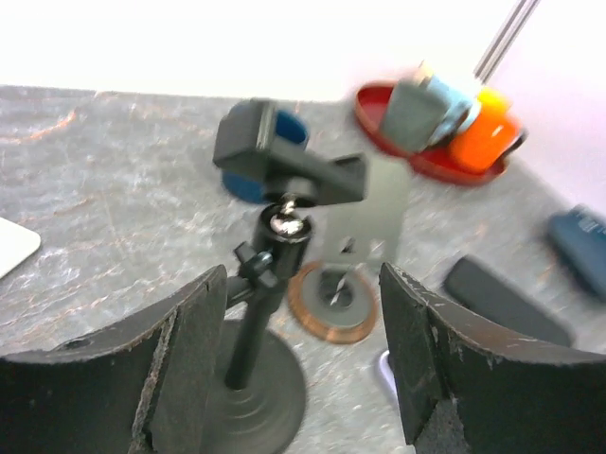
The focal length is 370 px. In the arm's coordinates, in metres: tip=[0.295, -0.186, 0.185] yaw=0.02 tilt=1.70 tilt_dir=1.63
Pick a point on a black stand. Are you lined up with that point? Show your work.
Black stand: pixel (258, 401)
Where the gripper would land if lowered straight down: (242, 418)
Gap right in the image ≈ 0.009 m
Gap up in the image ≈ 0.012 m
Image right, in the arm's axes = (cos(yaw), sin(yaw)) = (cos(0.02), sin(0.02)) = (1.000, 0.020)
Image up, in the arm's axes = (-sin(yaw), cos(yaw)) = (-0.020, 1.000)
Move = gap right × image right + gap up × image up = 0.009 × (1.000, 0.020) + 0.012 × (-0.020, 1.000) = (0.009, 0.012) m
Target = tip + move = (0.295, -0.186) + (0.009, 0.012) = (0.304, -0.174) m
Distance to move = √(0.009² + 0.012²) = 0.015 m
Lined up (within 0.02 m)? 0.015 < 0.02, so yes
